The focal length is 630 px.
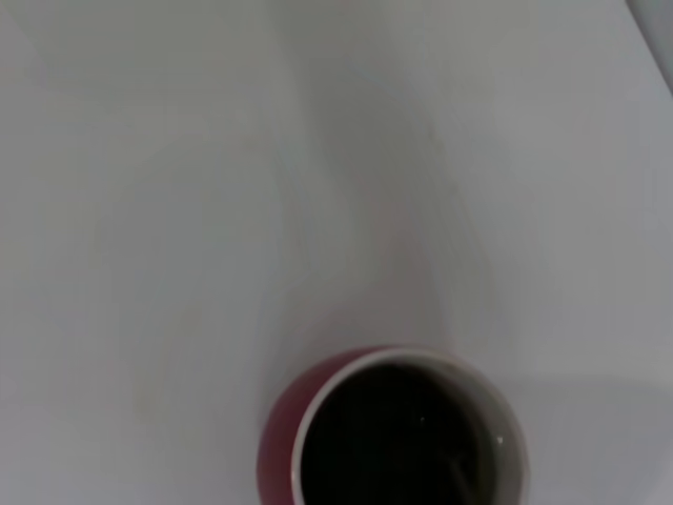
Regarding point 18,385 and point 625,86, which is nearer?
point 18,385

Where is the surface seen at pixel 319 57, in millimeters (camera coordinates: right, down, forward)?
(-13, -105, 343)

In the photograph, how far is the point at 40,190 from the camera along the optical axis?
295mm

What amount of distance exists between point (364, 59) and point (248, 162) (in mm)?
89

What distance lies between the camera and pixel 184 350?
28.7 centimetres

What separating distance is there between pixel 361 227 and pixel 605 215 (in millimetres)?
136

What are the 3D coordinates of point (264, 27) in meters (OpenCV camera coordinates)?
(-0.042, -0.121, 0.342)

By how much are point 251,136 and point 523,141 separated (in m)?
0.15

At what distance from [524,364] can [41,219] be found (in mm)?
238

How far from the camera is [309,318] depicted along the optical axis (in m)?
0.30

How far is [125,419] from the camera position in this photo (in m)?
0.27

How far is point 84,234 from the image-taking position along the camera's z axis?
0.29 meters

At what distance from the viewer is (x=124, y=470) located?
0.881 feet

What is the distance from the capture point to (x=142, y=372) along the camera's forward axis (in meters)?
0.28

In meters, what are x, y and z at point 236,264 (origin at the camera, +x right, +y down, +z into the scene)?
(-0.051, 0.005, 0.302)

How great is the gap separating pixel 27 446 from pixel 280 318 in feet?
0.38

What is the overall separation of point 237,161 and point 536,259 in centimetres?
16.2

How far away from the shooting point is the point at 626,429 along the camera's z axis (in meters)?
0.32

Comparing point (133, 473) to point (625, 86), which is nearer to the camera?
point (133, 473)

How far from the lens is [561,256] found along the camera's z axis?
0.34 m
